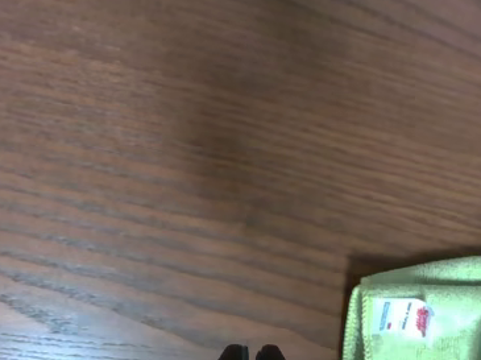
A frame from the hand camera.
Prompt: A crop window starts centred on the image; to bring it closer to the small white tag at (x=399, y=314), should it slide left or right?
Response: right

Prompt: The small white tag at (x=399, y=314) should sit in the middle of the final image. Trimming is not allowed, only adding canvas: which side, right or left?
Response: right

